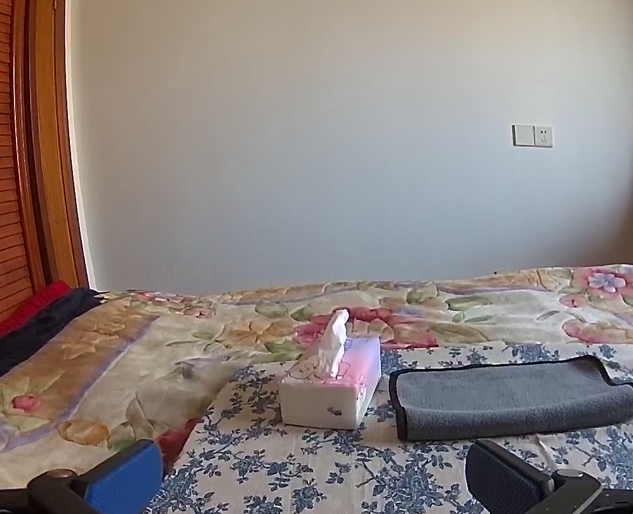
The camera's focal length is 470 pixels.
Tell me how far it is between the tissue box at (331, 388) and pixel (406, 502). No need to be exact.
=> The distance is about 15 centimetres.
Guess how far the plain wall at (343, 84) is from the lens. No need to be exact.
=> 160 centimetres or so.
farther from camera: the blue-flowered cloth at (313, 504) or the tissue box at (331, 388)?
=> The tissue box.
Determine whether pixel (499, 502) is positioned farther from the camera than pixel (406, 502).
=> No
